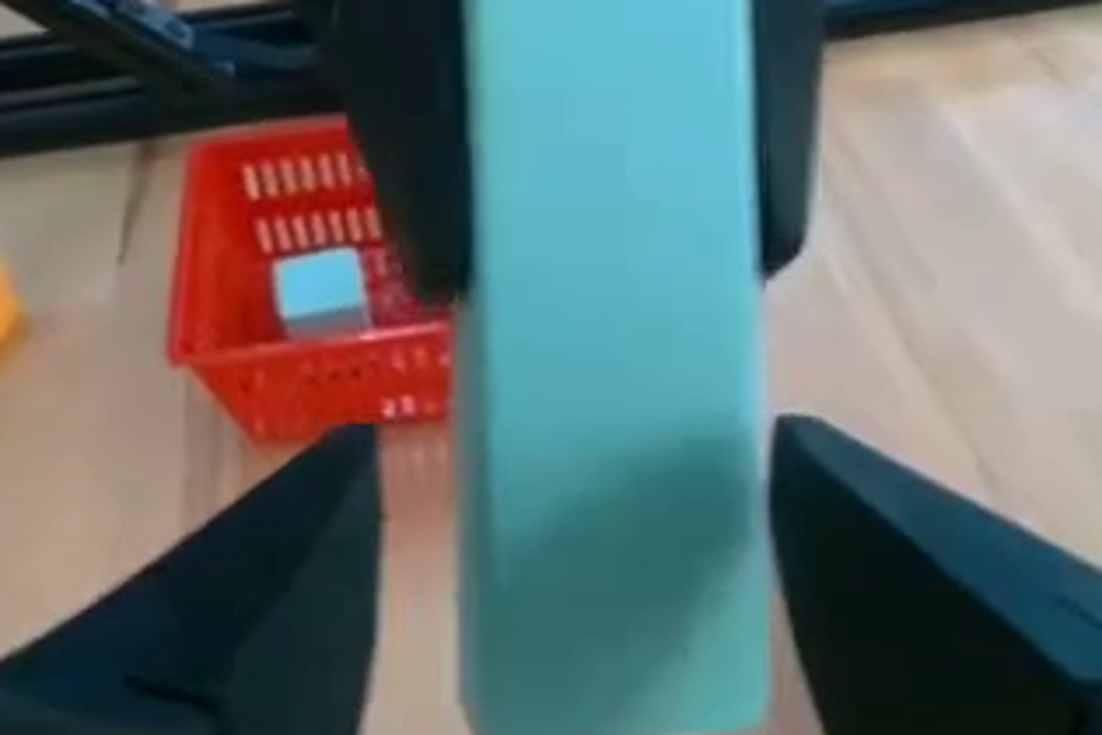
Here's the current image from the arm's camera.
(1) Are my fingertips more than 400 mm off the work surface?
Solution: no
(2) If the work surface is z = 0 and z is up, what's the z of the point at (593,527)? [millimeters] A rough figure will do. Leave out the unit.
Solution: 212
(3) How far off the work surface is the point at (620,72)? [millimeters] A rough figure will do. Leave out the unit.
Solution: 242
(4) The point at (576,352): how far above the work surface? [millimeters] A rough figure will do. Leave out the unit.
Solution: 224
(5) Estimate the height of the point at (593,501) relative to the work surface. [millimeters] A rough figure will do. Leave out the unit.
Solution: 214
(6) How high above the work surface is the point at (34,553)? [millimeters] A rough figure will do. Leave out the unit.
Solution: 0
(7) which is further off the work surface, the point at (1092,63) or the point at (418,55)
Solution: point at (418,55)
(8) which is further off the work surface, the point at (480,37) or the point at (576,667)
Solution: point at (480,37)
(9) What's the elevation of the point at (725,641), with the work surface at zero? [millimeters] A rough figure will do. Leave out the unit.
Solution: 202
